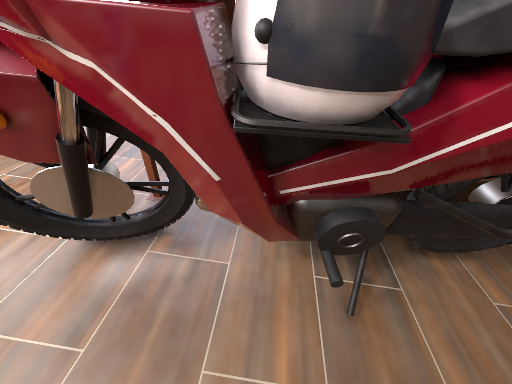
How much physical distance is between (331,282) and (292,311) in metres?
0.20

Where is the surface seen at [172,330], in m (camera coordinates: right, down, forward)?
(-0.229, 0.380, 0.564)

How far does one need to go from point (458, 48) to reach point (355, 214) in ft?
1.06

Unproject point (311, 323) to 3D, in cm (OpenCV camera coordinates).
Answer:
(16.3, 38.7, 60.6)

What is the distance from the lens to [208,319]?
593 millimetres

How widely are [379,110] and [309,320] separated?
59.6cm

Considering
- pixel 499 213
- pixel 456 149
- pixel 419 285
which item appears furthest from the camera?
pixel 419 285

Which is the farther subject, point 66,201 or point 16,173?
point 16,173

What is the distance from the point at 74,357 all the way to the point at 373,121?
0.83 metres

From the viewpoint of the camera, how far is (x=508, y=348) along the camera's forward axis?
0.60 m

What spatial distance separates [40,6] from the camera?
0.19 metres

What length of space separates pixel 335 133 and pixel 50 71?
1.251 feet

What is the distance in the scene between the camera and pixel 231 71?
30.6 centimetres

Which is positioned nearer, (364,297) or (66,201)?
(66,201)

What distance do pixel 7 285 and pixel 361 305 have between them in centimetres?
109.2

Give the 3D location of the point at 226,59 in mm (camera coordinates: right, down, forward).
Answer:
(-41, -184, 286)

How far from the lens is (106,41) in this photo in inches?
8.13

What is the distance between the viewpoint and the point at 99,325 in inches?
22.06

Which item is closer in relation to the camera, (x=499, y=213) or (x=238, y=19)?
(x=238, y=19)

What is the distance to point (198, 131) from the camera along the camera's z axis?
11.21 inches

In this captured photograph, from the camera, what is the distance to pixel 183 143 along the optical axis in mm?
295

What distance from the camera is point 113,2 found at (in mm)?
188

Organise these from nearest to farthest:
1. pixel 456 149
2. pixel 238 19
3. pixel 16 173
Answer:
pixel 238 19 < pixel 456 149 < pixel 16 173
